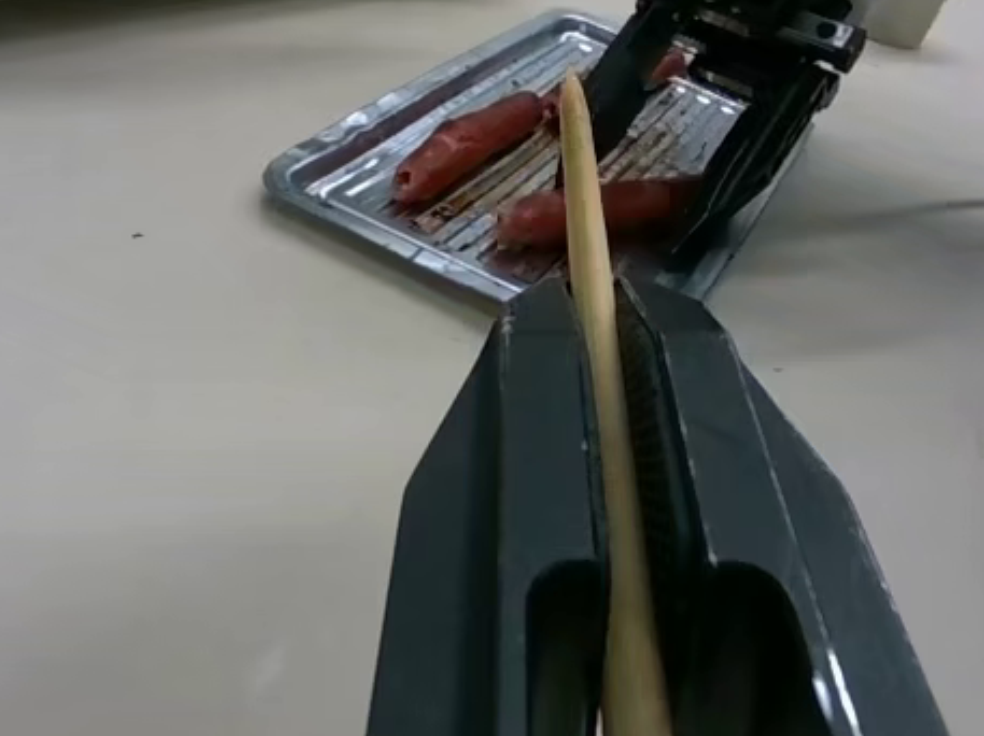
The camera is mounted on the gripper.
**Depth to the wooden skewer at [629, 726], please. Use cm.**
about 6.3 centimeters

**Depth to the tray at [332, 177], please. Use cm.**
about 27.2 centimeters

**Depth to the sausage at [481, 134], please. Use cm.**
about 28.8 centimeters

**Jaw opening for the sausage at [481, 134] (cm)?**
about 1.8 centimeters

